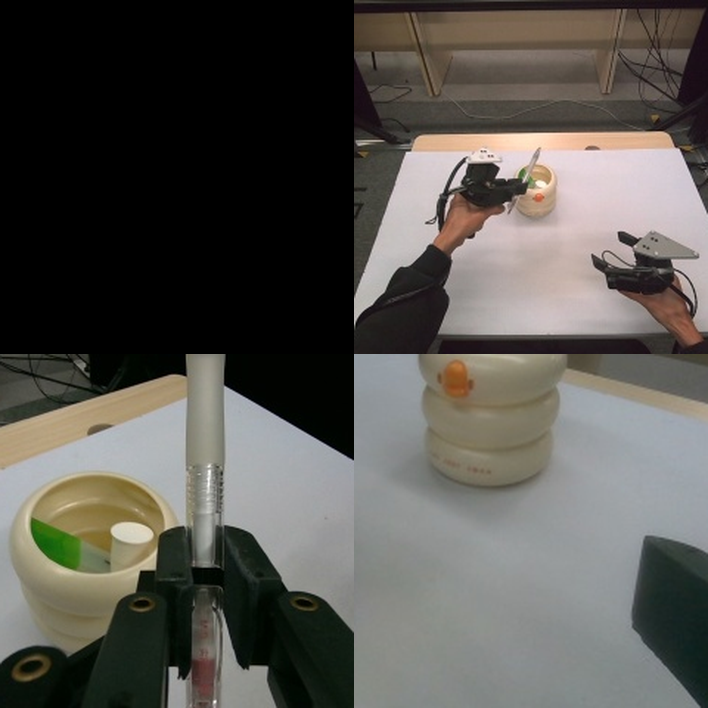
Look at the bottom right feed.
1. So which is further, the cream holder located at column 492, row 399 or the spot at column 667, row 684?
The cream holder located at column 492, row 399.
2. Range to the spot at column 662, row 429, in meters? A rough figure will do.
It's roughly 0.41 m from the lens.
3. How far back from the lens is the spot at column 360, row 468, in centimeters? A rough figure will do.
Estimated at 31 cm.
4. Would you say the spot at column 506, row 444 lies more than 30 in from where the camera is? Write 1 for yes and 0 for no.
0
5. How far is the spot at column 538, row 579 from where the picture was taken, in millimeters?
Depth: 246 mm.
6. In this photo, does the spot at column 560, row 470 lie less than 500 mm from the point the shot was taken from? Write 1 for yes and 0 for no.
1
